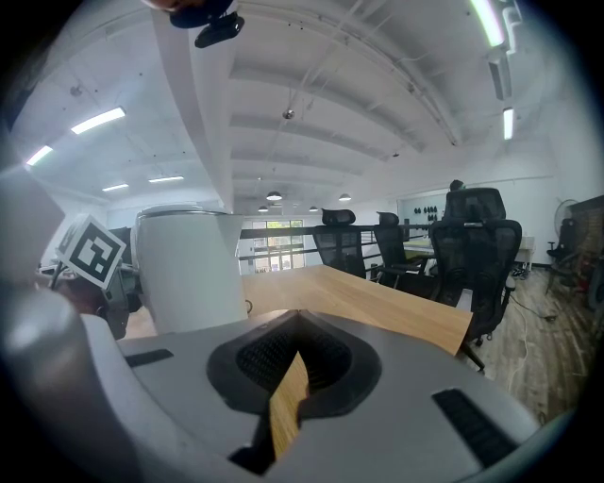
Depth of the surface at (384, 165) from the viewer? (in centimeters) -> The depth is 468.8 cm.
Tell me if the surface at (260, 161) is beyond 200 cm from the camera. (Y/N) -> Y
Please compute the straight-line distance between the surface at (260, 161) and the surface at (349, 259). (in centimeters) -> The distance is about 469.5 cm.
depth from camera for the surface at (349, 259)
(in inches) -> It's 47.6 in away.
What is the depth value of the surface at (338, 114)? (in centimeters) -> Roughly 265.1 cm.
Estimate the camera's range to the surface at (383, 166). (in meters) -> I'd say 4.719 m.
